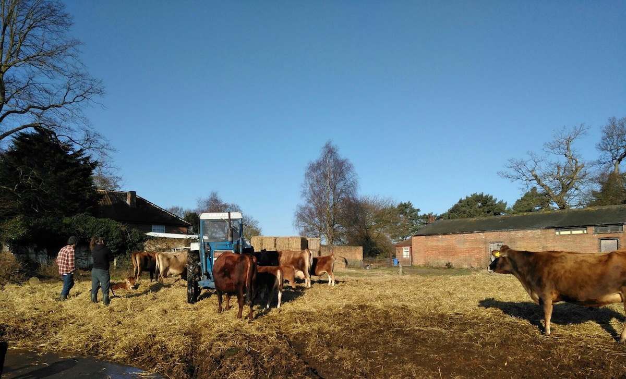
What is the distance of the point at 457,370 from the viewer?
5680 mm

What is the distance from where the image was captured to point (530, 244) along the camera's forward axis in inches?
1253

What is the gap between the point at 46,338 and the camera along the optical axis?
25.8 feet

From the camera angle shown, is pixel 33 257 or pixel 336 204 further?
pixel 336 204

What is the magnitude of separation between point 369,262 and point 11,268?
3120 cm

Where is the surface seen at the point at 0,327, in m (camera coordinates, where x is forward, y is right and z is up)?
(8.30, -6.42, -2.84)

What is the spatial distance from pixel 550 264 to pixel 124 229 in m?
25.4

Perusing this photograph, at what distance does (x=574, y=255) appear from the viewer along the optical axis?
7.52 m

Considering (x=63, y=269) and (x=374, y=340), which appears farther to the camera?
(x=63, y=269)

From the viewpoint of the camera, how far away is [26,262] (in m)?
19.4

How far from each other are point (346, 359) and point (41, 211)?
23.9 metres

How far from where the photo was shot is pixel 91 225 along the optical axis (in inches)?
956

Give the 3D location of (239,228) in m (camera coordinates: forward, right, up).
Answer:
(12.42, -2.25, -1.20)

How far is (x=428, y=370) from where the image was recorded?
568cm

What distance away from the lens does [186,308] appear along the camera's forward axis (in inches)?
394

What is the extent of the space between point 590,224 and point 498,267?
25524 mm

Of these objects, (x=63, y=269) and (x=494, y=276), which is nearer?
(x=63, y=269)

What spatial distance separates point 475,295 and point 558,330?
13.7 feet

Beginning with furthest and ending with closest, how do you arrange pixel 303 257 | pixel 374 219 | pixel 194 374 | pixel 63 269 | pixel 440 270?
1. pixel 374 219
2. pixel 440 270
3. pixel 303 257
4. pixel 63 269
5. pixel 194 374

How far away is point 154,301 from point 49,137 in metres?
17.3

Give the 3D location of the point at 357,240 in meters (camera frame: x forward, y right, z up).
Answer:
(45.66, 5.03, -5.71)

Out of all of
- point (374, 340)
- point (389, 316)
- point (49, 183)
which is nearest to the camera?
point (374, 340)

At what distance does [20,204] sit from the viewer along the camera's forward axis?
2167 cm
